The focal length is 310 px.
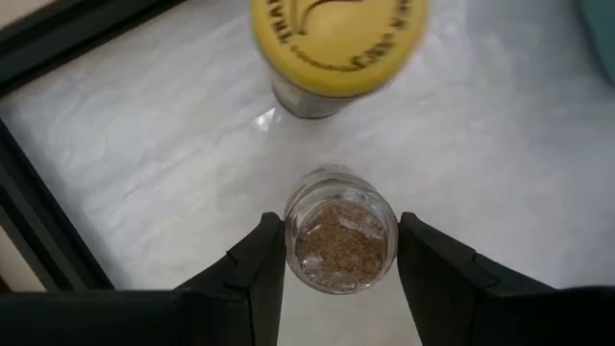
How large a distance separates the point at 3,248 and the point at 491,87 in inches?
12.01

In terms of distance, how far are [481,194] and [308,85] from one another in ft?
0.545

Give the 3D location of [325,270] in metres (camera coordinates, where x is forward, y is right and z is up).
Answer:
(0.098, 0.005, -0.030)

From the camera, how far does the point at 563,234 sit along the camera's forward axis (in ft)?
0.687

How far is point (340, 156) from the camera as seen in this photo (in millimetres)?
191

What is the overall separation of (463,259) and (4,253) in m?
0.235

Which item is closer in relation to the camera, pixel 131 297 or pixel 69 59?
pixel 131 297

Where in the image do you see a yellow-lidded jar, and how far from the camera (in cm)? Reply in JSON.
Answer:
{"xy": [336, 43], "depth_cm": 8.0}

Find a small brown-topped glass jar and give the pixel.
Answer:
(341,240)

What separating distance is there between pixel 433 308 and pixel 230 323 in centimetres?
5.1

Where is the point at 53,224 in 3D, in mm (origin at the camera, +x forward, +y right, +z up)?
(174, -145, -27)

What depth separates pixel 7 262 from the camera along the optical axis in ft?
0.578

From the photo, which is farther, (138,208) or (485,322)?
(138,208)

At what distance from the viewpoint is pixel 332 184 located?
0.350 ft

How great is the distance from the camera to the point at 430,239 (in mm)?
82

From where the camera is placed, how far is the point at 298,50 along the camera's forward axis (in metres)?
0.081

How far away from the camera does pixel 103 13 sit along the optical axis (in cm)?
16.3

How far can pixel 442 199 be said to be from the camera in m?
0.200

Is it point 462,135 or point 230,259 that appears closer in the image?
point 230,259
